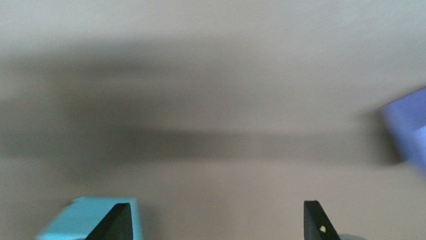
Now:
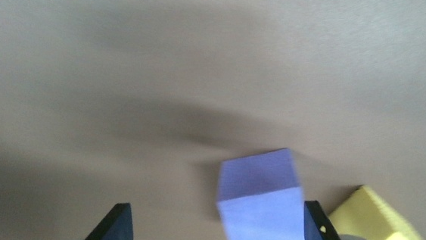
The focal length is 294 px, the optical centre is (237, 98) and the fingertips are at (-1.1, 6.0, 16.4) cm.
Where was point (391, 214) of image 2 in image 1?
out of view
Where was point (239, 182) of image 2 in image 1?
[422, 113]
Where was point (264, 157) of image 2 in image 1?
out of view
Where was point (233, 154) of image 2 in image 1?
[390, 97]
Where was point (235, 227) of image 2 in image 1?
out of view
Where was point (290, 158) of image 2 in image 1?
out of view
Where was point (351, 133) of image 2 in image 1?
out of view
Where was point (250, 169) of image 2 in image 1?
[422, 102]
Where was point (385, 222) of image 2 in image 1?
out of view
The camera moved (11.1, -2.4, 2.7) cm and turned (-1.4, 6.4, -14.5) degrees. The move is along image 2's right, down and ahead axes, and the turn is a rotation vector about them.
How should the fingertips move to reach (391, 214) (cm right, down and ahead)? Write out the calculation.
Match in image 1: out of view, so can't triangulate
Depth: about 24.1 cm
Right of the camera: about 12.8 cm
Down from the camera: about 9.6 cm
From the fingertips = (right, down, depth) - fingertips = (12.8, 9.6, 24.1) - (-1.1, 6.0, 16.4) = (13.9, 3.6, 7.7) cm
Would the fingertips close on that exact spot? no
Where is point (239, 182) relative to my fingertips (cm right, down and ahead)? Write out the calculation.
Match in image 1: (422, 113)
Lens distortion: small
Corrected for the turn = (422, 113) rotated by (1.4, -6.4, 14.5) degrees = (371, 144)
Shift in x = 371 - 239 = 132 px
Pixels from centre = 371 - 237 = 134 px
Depth = (focal length * move right - pixels from centre * move ahead) / shift = (294 * 11.1 - 134 * 2.7) / 132 = (3263.4 - 361.8) / 132 = 2901.6 / 132 = 22.0 cm
Right of the camera = (x - centre x) * depth / focal length = (239 - 237) * 22.0 / 294 = 0.1 cm
Down from the camera = (y - centre y) * depth / focal length = (182 - 98) * 22.0 / 294 = 6.3 cm
From the fingertips = (right, down, depth) - fingertips = (0.1, 6.3, 22.0) - (-1.1, 6.0, 16.4) = (1.2, 0.3, 5.6) cm
Would the fingertips close on that exact spot? no
